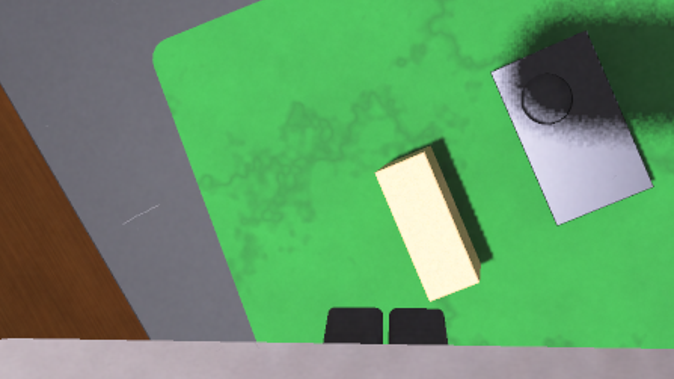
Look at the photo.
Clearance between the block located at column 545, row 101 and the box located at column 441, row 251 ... 5.0 centimeters
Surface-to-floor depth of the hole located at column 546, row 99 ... 0.9 centimeters
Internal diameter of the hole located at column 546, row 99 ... 2.9 centimeters
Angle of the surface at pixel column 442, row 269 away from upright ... 90 deg
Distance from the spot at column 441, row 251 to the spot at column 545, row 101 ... 10.7 centimeters
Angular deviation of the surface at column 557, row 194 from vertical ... 90 deg
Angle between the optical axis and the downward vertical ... 13 deg
